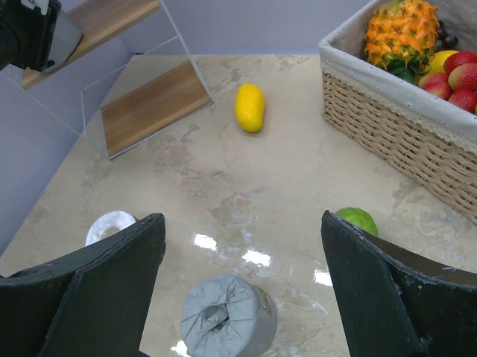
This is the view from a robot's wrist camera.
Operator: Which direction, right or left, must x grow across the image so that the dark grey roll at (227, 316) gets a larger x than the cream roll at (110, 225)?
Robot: right
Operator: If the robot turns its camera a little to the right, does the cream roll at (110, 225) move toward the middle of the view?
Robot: no
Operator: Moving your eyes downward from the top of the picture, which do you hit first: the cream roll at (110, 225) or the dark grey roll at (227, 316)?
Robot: the cream roll
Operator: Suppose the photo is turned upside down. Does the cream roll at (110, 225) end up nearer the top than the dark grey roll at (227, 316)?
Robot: no
